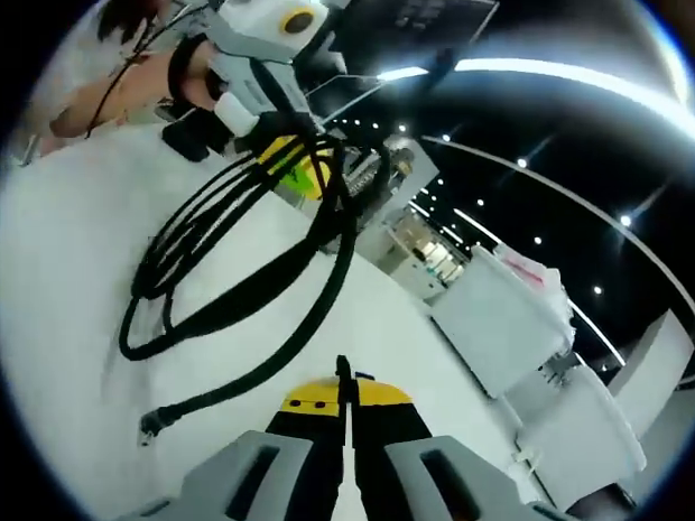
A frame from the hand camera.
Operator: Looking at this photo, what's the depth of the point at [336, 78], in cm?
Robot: About 72.4 cm.
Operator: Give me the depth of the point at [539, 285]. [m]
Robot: About 0.479 m.
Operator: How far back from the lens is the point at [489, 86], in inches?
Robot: About 76.3 in.
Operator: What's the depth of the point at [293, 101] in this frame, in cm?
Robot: About 15.3 cm.
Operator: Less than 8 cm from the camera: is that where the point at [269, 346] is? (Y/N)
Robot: N.
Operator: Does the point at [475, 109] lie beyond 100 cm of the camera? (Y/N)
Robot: Y.
